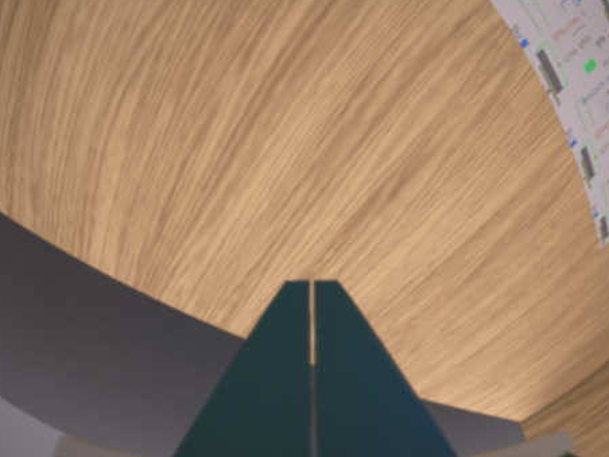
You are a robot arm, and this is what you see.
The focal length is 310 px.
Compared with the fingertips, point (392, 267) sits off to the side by 5.7 cm right.
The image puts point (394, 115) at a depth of 14.9 cm.
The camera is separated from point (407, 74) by 13.5 cm.
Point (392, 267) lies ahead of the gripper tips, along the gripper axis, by 10.4 cm.
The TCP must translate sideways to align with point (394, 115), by 4.4 cm right.
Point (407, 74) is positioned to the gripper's right.
